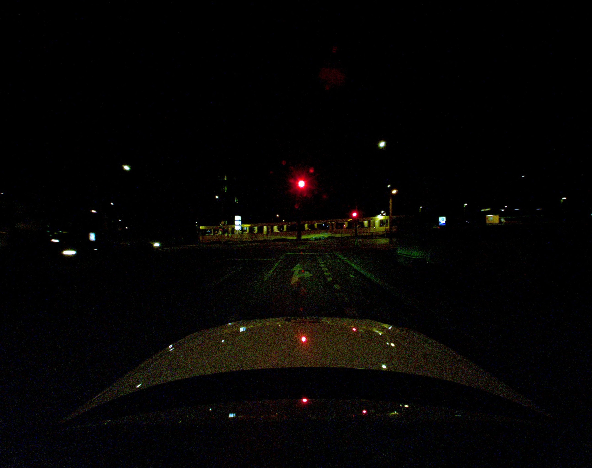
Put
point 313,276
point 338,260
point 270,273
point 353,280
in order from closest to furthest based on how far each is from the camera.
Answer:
point 353,280 → point 313,276 → point 270,273 → point 338,260

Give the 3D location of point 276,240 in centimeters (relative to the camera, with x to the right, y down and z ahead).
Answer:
(-426, 132, 4021)

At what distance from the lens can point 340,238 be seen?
34.8 metres

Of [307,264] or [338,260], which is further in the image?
[338,260]

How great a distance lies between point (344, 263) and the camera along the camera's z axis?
10.3 metres

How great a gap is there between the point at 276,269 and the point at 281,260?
2540 mm

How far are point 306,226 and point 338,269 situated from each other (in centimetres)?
2936

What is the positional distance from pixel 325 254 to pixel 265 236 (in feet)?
85.3

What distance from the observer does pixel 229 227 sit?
39.9m

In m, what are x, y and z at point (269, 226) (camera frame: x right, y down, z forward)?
(-5.42, -1.05, 38.95)

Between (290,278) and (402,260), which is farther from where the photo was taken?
(402,260)

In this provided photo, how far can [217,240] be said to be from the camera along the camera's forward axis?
4020 centimetres

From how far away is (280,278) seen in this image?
7117 mm

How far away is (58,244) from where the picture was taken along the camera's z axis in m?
11.4

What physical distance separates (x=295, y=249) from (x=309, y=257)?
7.44 meters

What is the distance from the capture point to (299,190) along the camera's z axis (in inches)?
798

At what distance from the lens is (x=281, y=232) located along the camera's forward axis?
38.7 meters

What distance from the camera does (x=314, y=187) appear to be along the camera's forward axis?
2040 cm

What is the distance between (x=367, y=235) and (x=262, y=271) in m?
31.1

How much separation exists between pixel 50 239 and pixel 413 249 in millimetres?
17237

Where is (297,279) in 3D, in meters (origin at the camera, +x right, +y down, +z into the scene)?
(-0.09, 1.45, 7.00)

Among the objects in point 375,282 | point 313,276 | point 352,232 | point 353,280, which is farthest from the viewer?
point 352,232

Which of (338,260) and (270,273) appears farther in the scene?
(338,260)
